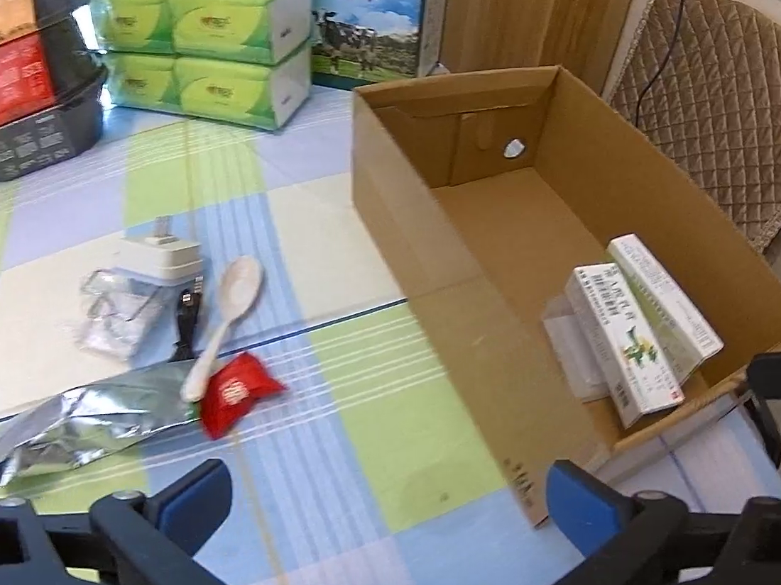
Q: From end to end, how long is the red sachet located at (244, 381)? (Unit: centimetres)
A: It measures roughly 5.9 centimetres.
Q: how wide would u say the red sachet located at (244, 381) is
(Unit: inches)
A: My estimate is 1.4 inches.
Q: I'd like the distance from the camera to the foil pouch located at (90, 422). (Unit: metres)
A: I'd say 0.310 metres.
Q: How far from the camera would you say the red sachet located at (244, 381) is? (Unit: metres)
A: Estimated at 0.365 metres.
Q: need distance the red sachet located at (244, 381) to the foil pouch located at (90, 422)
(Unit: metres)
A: Straight line: 0.115 metres.
